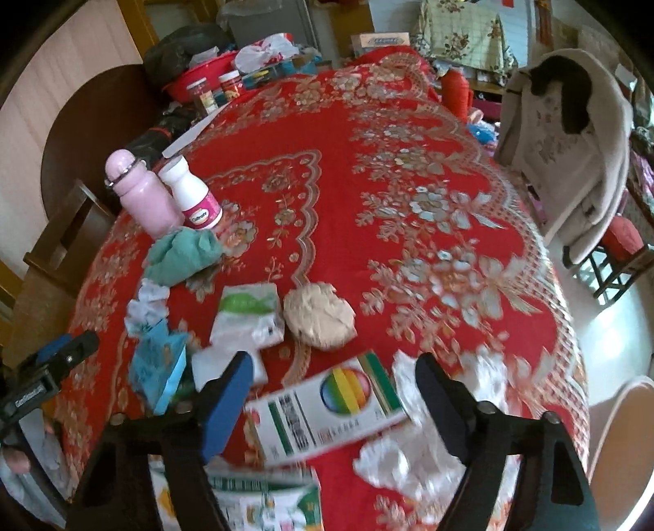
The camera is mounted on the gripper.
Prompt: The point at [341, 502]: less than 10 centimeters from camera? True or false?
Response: False.

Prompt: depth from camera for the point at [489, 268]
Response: 20.8 centimeters.

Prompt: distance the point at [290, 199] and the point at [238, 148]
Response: 28.1 centimeters.

